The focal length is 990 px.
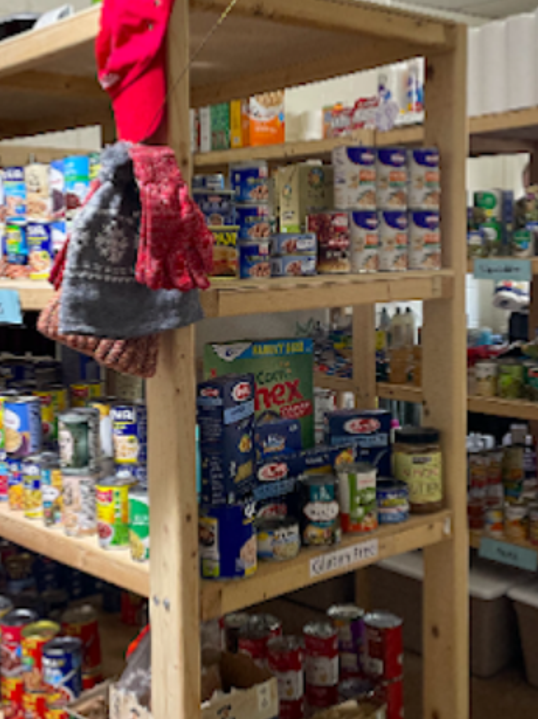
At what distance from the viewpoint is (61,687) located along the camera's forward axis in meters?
1.98

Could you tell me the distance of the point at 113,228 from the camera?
1.42m

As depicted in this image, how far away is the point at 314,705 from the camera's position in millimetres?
1978

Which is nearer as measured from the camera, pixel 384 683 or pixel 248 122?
pixel 384 683

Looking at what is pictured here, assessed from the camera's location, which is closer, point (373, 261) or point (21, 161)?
point (373, 261)

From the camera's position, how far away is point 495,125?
132 inches

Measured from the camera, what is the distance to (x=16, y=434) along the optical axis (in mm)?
2065

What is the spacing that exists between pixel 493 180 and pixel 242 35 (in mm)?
5439

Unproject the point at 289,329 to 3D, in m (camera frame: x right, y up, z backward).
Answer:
(0.05, 0.07, -2.52)

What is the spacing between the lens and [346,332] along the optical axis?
441 cm

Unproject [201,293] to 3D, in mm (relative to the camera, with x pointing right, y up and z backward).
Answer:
(-100, 97, -1495)

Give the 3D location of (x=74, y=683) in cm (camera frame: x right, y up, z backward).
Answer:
(-39, -65, -199)

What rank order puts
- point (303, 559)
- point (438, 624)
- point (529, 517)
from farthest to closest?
1. point (529, 517)
2. point (438, 624)
3. point (303, 559)

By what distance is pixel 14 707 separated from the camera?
6.89 feet

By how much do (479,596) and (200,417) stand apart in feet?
6.70

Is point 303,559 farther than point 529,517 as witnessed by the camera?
No

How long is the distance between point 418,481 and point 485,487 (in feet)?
5.54

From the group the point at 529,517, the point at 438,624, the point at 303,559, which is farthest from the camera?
the point at 529,517

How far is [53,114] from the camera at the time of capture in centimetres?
270

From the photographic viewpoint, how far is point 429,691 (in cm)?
201

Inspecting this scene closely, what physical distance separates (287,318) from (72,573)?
2.98ft

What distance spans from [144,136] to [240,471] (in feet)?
1.83

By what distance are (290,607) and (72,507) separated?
230 centimetres
